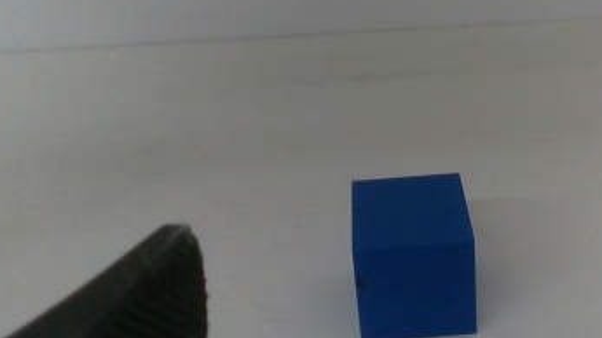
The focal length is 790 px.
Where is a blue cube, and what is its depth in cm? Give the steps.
Pixel: (412, 253)
Endpoints: (353, 262), (473, 253)
Apparent span = sqrt((473 - 353)^2 + (262 - 253)^2) = 120 px
Physical span ≈ 4.8 cm
Depth = focal length * physical span / apparent span = 790 * 4.8 / 120 = 31.6 cm
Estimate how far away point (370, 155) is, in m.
0.477
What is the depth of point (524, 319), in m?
0.341
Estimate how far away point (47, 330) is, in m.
0.085
